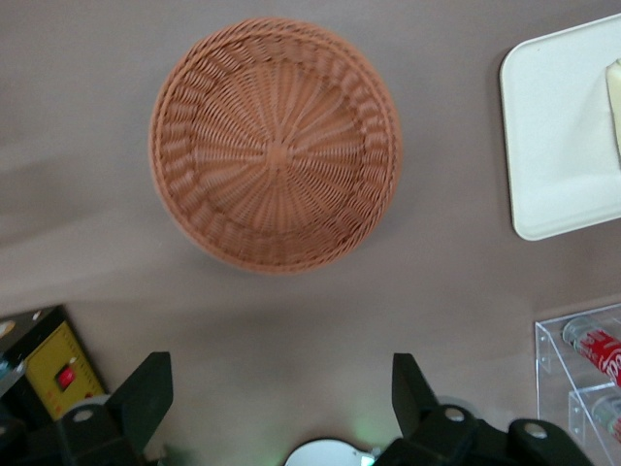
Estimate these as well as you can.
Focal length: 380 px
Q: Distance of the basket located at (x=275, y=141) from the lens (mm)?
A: Roughly 470 mm from the viewpoint.
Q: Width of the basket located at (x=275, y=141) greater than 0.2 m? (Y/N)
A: Y
